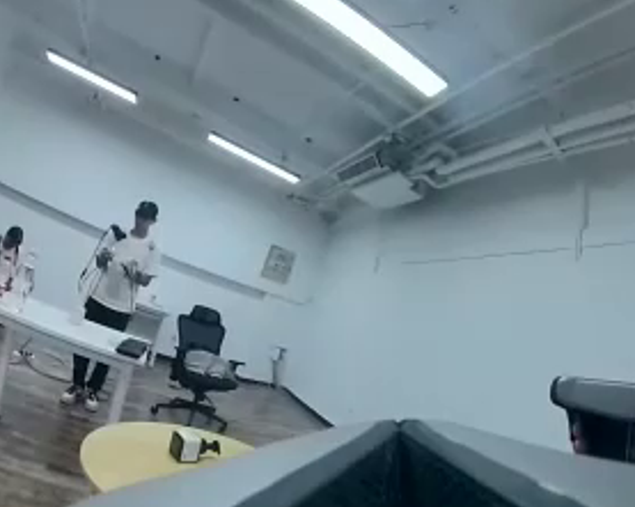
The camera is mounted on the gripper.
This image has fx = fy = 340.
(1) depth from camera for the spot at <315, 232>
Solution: Roughly 6.536 m.
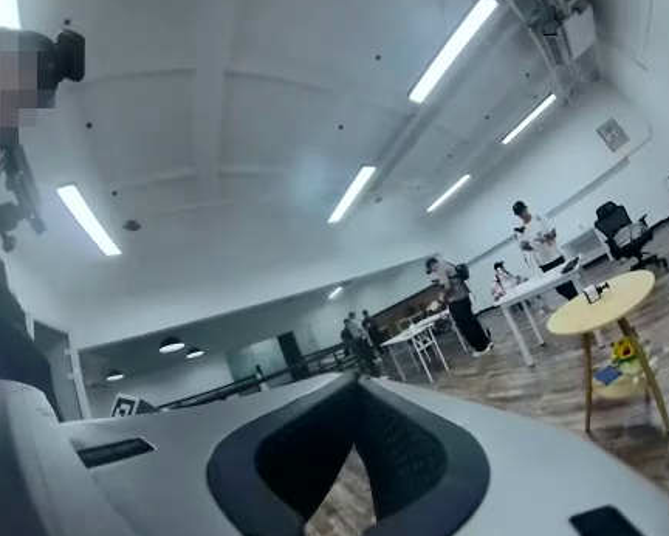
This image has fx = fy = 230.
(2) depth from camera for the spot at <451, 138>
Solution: Roughly 3.989 m.
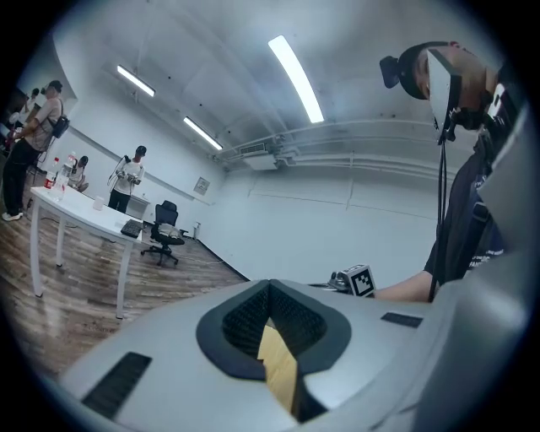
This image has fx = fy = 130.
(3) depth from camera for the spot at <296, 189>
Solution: Roughly 3.126 m.
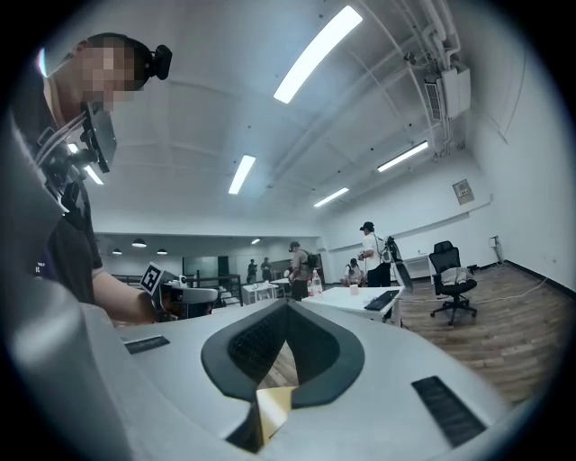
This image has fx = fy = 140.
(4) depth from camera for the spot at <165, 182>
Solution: Roughly 3.283 m.
